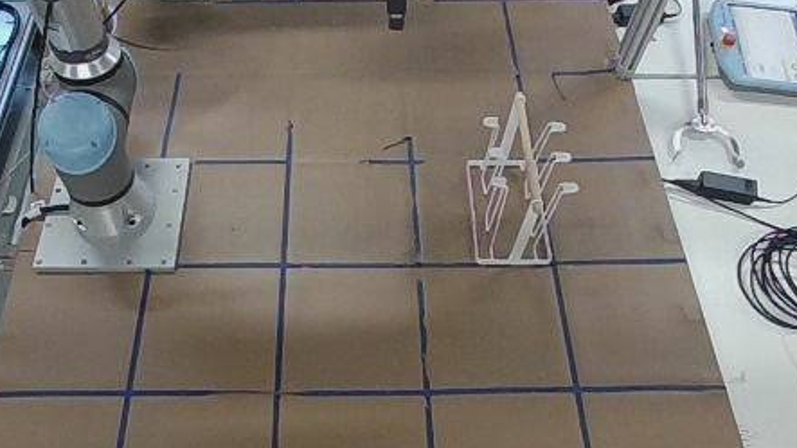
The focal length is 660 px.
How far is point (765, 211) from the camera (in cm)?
132.0
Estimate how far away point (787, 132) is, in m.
1.42
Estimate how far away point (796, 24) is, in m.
1.54
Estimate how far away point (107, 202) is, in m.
1.13
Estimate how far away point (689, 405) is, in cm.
104.1
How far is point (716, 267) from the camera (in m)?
1.26
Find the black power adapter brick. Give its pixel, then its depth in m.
(725, 186), 1.338 m
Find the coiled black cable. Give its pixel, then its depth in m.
(792, 277), 1.216 m
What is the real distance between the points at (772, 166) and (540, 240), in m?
0.59
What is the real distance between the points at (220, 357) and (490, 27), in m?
0.96
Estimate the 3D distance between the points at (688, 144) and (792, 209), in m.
0.24
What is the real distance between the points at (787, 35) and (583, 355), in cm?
104.3
